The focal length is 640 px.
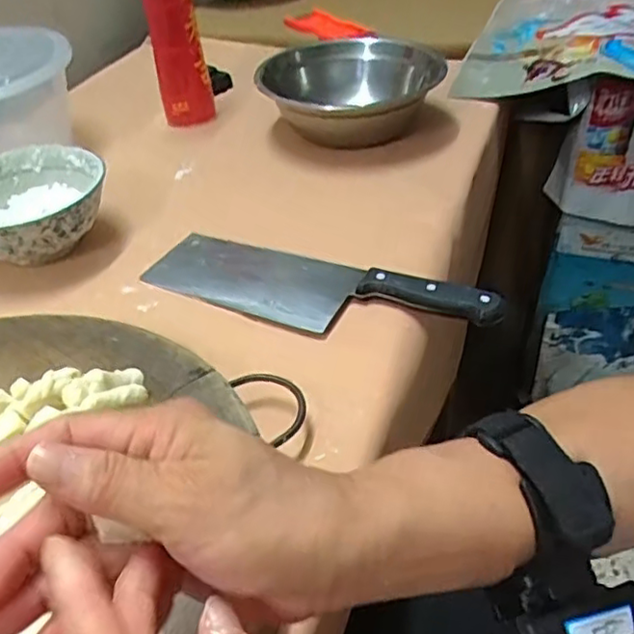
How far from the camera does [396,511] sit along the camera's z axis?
0.226 metres

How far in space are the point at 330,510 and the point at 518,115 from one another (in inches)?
28.51

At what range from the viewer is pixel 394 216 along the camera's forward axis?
0.567m

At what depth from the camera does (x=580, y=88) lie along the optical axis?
0.761m

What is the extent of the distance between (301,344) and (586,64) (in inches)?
20.88

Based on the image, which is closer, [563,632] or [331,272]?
[563,632]

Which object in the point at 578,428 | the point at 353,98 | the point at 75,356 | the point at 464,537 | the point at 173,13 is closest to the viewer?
the point at 464,537

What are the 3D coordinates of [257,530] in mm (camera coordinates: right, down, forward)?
(-19, 68, 204)

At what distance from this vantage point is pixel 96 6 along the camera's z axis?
3.044ft

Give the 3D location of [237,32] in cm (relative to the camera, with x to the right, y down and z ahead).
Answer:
(-12.9, -46.1, 103.4)

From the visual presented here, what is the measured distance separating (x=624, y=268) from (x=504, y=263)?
0.906 feet

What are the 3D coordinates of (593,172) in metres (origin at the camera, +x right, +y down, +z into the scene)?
(0.356, -0.186, 0.825)

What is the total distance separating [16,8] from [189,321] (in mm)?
772

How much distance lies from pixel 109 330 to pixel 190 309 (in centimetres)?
8.9

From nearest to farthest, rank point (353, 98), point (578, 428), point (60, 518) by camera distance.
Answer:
point (60, 518)
point (578, 428)
point (353, 98)

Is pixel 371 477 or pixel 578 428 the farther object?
pixel 578 428

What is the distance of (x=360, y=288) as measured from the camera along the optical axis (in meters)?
0.500

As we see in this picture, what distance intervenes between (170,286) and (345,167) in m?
0.246

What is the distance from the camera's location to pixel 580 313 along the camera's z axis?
3.174 ft

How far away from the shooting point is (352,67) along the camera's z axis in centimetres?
77.4

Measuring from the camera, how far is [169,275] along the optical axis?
543 millimetres

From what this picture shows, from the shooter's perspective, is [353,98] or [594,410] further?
[353,98]

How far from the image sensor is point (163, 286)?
0.538 metres
